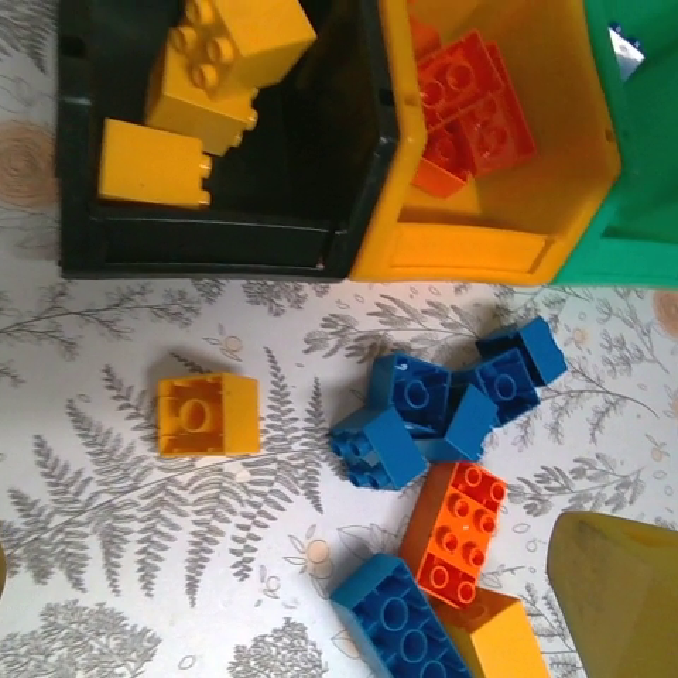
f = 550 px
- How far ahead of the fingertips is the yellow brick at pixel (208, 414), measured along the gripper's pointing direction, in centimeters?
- 11.1 centimeters
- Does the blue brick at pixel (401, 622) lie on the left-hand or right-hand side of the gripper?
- right
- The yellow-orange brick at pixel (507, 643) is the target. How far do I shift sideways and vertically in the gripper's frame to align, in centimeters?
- 10.3 centimeters to the right, 14.8 centimeters down
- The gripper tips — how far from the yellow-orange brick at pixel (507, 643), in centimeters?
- 20.0 centimeters
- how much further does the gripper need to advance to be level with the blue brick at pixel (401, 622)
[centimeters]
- 8.5 centimeters
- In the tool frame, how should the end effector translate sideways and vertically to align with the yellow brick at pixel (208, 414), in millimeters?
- 24 millimeters to the left, 48 millimeters down
